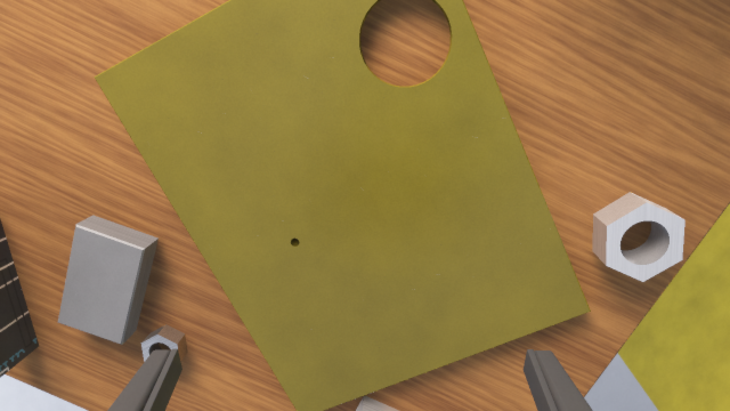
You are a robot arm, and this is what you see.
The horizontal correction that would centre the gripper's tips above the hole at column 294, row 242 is 1.4 inches.
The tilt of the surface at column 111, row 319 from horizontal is 0 deg.
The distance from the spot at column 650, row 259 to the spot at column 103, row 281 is 10.0 inches.
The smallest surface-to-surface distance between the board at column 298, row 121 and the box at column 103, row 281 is 0.8 inches.
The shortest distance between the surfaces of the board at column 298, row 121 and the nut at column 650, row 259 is 0.5 inches.
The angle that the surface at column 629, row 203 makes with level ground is 90 deg.
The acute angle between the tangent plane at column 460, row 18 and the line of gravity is 90 deg.
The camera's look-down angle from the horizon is 73 deg.
